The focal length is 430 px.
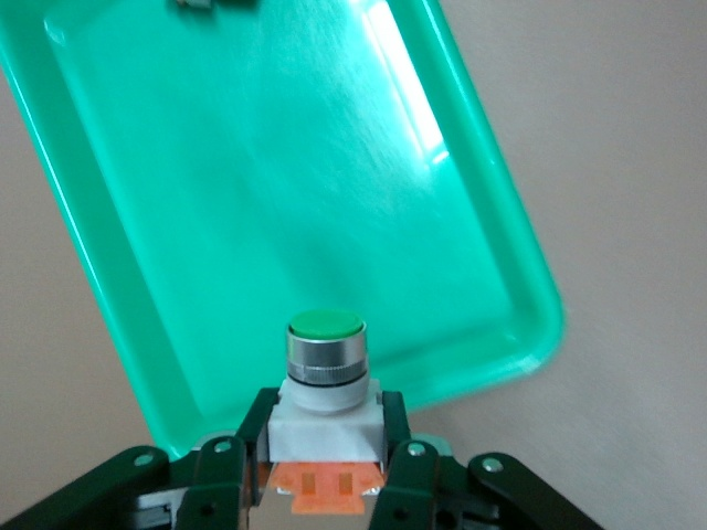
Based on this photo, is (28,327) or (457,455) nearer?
(457,455)

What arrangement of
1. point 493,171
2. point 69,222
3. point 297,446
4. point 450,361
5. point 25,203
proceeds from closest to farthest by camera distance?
point 297,446
point 493,171
point 450,361
point 69,222
point 25,203

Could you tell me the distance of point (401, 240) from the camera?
0.794 feet

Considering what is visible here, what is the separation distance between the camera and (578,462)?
23.3 centimetres

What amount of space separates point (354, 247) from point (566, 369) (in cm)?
13.4

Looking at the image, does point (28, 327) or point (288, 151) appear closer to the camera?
point (288, 151)

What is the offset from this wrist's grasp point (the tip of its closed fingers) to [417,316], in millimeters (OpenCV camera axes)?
(45, -36, 81)

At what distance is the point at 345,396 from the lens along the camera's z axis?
13.4 centimetres

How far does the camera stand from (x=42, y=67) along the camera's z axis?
27.7 cm

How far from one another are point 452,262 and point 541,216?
52 mm

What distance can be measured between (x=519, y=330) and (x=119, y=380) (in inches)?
10.57

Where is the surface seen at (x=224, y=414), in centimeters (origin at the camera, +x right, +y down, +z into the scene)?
(-8.8, 9.6, 28.2)

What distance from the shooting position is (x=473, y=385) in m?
0.22

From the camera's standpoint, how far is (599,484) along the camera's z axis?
23.2 cm

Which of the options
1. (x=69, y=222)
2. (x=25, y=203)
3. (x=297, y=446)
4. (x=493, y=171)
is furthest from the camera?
(x=25, y=203)

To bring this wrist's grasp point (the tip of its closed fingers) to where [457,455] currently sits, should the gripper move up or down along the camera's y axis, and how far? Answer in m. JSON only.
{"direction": "down", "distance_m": 0.046}

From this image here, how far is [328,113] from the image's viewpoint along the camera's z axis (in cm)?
24.4

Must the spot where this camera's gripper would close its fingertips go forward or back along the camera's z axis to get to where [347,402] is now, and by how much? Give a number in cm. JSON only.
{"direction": "back", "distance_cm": 2.9}

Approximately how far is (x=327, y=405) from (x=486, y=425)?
0.14 meters

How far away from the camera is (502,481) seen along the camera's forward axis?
0.336ft

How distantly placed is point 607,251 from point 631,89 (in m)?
0.08

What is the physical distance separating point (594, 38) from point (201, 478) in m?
0.25

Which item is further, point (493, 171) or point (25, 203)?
point (25, 203)

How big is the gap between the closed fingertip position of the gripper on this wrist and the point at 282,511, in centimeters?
15.8

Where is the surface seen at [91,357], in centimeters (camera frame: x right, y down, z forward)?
(-19.0, 6.3, 30.4)

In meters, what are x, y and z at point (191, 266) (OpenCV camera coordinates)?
(-0.107, -0.002, 0.276)

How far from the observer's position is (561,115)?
216mm
